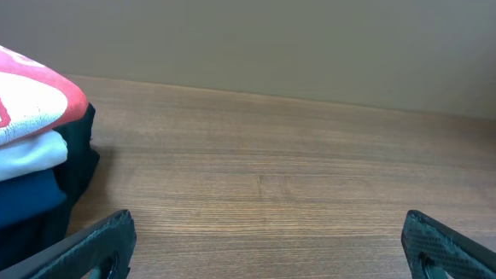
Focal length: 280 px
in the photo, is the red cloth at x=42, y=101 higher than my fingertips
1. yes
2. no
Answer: 1
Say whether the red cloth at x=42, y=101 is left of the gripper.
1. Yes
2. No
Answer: 1
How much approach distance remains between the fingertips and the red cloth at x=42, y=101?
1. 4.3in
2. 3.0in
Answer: 1
